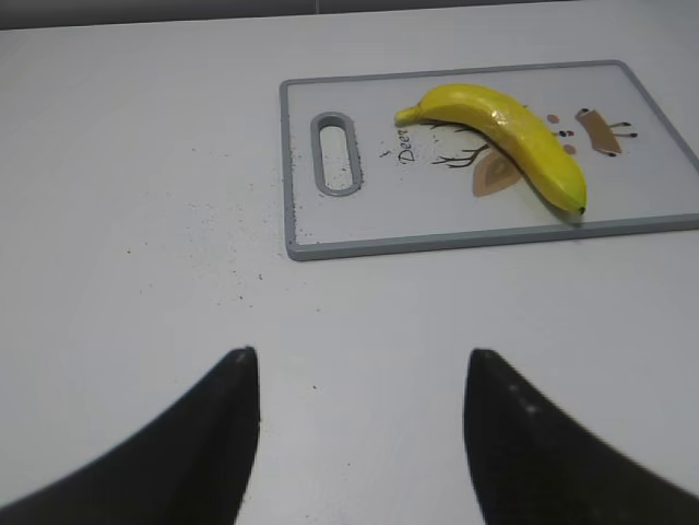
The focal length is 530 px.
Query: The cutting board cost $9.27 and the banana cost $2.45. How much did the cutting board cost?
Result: The cutting board cost $9.27.
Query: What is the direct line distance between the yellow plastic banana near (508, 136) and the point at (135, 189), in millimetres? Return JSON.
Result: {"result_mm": 330}
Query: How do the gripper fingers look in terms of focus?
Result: Blurry and out of focus
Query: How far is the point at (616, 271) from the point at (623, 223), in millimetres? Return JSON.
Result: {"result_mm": 47}
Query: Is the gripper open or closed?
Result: The gripper is open, with a clear gap between its two dark fingers.
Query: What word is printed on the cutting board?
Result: The word "Deer" is printed on the cutting board.
